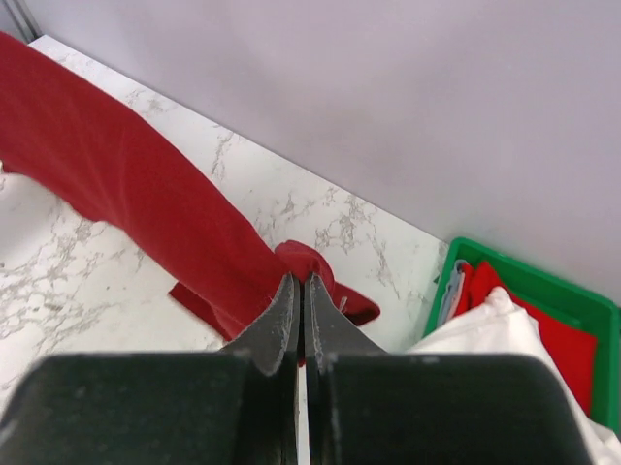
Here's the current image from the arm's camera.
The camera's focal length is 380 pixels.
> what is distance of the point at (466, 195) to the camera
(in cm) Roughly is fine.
approx. 53 centimeters
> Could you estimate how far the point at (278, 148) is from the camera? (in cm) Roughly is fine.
approx. 67 centimeters
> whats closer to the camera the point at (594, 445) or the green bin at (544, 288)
the point at (594, 445)
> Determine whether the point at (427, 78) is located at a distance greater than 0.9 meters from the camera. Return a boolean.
false
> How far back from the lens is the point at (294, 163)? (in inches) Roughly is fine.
approx. 27 inches
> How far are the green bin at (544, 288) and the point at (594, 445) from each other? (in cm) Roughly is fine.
approx. 20 centimeters
